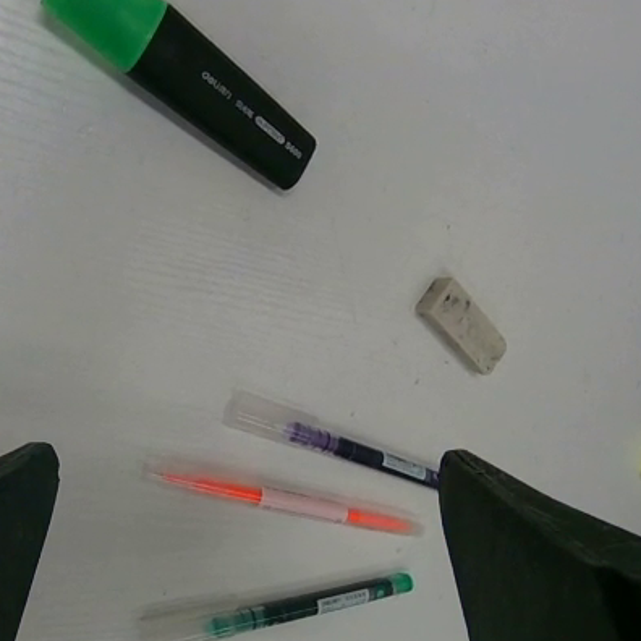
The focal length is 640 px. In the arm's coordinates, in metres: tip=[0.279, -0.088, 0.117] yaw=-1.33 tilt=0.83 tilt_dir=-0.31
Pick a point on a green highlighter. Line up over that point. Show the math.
Green highlighter: pixel (128, 25)
Where the gripper would land: (115, 384)
Gap right in the image: about 0.003 m
Gap up in the image: about 0.119 m
Image right, in the arm's axes = (cos(yaw), sin(yaw)) = (cos(-1.33), sin(-1.33)) = (0.238, -0.971)
Image up, in the arm's axes = (-sin(yaw), cos(yaw)) = (0.971, 0.238)
Move = gap right * image right + gap up * image up = 0.003 * (0.238, -0.971) + 0.119 * (0.971, 0.238) = (0.116, 0.025) m
Goal = tip + move = (0.279, -0.088) + (0.116, 0.025) = (0.395, -0.063) m
Distance to move = sqrt(0.116^2 + 0.025^2) = 0.119 m
Lined up to begin with (within 0.02 m)? 0.119 >= 0.02, so no
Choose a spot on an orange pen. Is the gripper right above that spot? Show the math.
Orange pen: pixel (318, 507)
Where the gripper would land: (115, 384)
Gap right in the image: about 0.088 m
Gap up in the image: about -0.064 m
Image right, in the arm's axes = (cos(yaw), sin(yaw)) = (cos(-1.33), sin(-1.33)) = (0.238, -0.971)
Image up, in the arm's axes = (-sin(yaw), cos(yaw)) = (0.971, 0.238)
Move = gap right * image right + gap up * image up = 0.088 * (0.238, -0.971) + (-0.064) * (0.971, 0.238) = (-0.041, -0.101) m
Goal = tip + move = (0.279, -0.088) + (-0.041, -0.101) = (0.238, -0.189) m
Distance to move = sqrt((-0.041)^2 + (-0.101)^2) = 0.109 m
Lined up (within 0.02 m)? 0.109 >= 0.02, so no
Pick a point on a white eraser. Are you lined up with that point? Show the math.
White eraser: pixel (447, 308)
Where the gripper would land: (115, 384)
Gap right in the image: about 0.152 m
Gap up in the image: about 0.024 m
Image right, in the arm's axes = (cos(yaw), sin(yaw)) = (cos(-1.33), sin(-1.33)) = (0.238, -0.971)
Image up, in the arm's axes = (-sin(yaw), cos(yaw)) = (0.971, 0.238)
Move = gap right * image right + gap up * image up = 0.152 * (0.238, -0.971) + 0.024 * (0.971, 0.238) = (0.059, -0.142) m
Goal = tip + move = (0.279, -0.088) + (0.059, -0.142) = (0.338, -0.230) m
Distance to move = sqrt(0.059^2 + (-0.142)^2) = 0.154 m
Lined up (within 0.02 m)? 0.154 >= 0.02, so no
